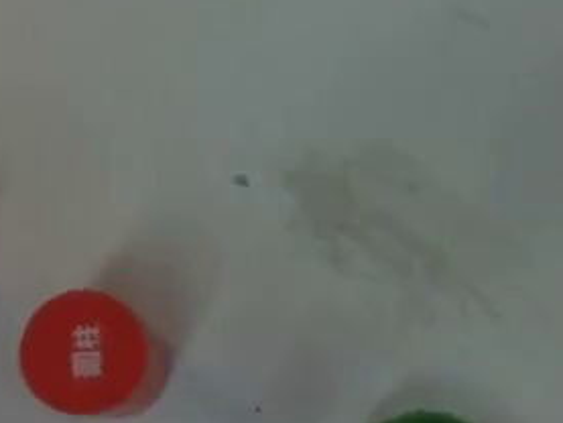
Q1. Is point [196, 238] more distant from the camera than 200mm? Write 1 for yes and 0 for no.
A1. 1

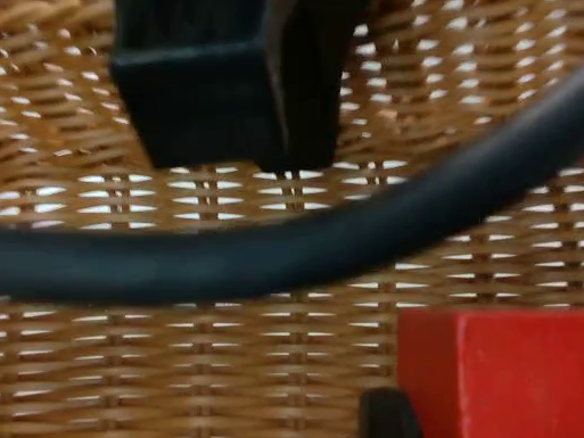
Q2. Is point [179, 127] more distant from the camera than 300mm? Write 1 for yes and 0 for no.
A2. 0

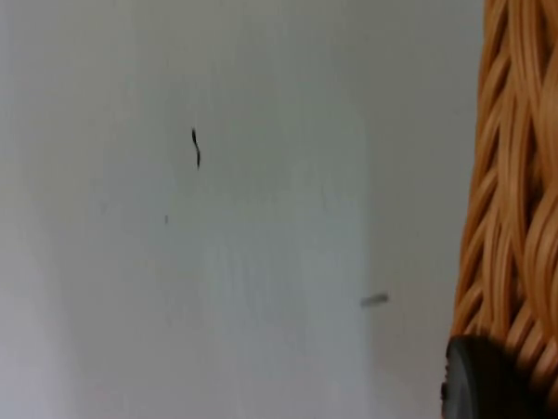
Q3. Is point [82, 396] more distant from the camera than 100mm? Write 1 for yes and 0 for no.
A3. 1

